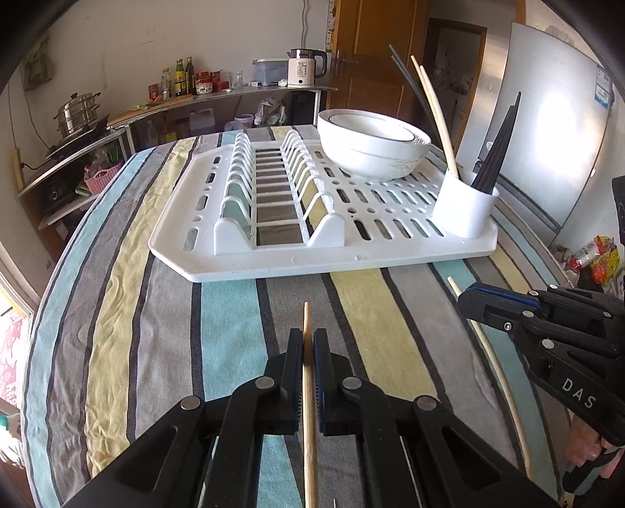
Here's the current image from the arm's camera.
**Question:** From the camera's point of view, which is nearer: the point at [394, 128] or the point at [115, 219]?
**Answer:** the point at [115, 219]

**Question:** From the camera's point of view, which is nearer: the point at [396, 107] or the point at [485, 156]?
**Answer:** the point at [485, 156]

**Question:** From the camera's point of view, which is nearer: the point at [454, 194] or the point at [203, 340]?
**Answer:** the point at [203, 340]

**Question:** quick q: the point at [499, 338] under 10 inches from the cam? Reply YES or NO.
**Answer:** YES

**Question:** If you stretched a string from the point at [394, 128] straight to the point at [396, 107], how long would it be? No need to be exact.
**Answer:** approx. 64 inches

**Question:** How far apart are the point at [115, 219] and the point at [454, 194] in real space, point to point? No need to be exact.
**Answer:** approx. 16 inches

